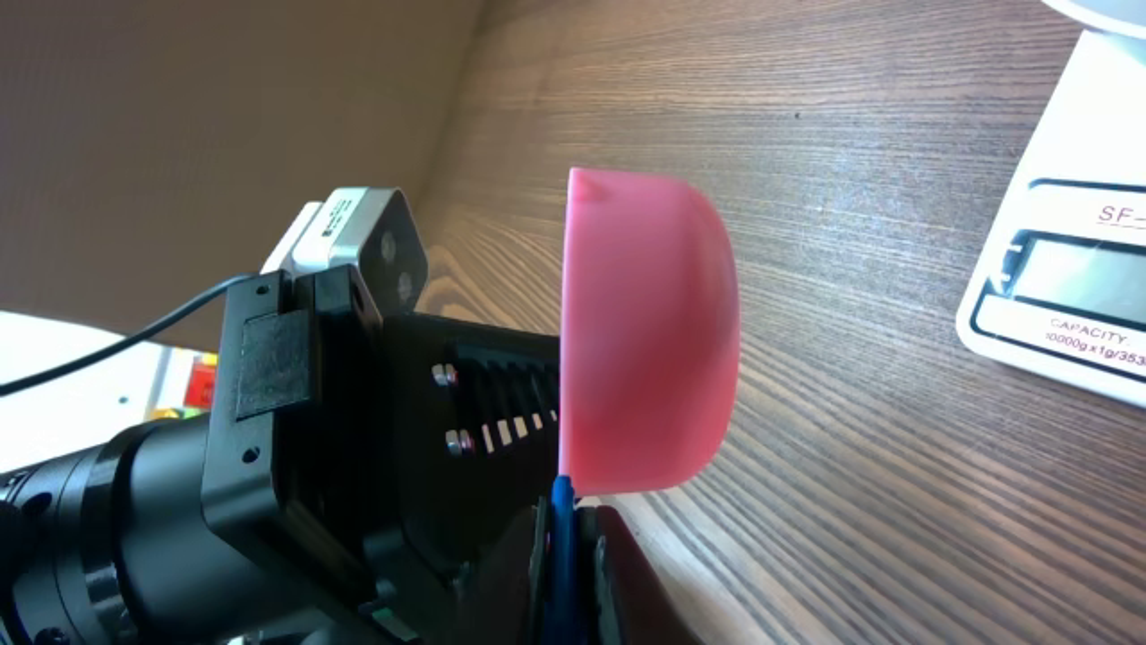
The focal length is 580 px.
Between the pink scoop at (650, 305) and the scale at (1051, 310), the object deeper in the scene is the scale.
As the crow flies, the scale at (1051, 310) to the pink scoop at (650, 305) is 6.4 inches.
